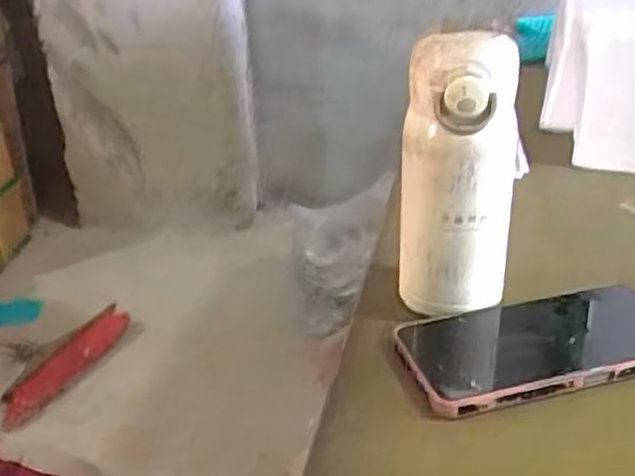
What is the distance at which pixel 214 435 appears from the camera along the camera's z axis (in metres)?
1.423

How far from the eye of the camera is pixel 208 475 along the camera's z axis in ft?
4.307

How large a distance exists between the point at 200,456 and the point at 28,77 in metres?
1.156

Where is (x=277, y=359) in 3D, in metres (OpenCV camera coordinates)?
(-0.084, 0.256, 1.575)

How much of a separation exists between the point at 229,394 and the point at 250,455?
0.200m

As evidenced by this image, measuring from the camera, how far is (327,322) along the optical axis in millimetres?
1526

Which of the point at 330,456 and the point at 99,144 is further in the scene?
the point at 99,144

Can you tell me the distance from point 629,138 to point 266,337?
1130mm

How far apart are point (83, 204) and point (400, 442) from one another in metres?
1.841

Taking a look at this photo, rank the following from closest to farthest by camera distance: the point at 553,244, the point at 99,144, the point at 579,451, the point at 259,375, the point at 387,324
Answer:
the point at 579,451, the point at 387,324, the point at 553,244, the point at 259,375, the point at 99,144

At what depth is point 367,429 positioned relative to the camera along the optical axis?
15.27 inches

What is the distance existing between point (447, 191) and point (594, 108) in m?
0.288

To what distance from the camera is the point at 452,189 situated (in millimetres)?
417

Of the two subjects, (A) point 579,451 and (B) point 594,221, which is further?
(B) point 594,221

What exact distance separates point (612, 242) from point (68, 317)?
1411mm

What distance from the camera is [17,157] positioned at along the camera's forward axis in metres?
1.983

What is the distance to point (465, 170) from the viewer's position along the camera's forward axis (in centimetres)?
41.3

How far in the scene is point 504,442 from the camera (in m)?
0.377

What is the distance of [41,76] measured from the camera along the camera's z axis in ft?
6.346

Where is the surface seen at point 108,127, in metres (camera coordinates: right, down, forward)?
(-0.545, -0.287, 1.956)

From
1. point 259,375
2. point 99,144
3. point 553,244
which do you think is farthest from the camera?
point 99,144

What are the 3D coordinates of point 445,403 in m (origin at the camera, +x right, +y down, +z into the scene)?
(0.068, 0.087, 0.393)

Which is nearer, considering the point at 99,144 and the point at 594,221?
the point at 594,221
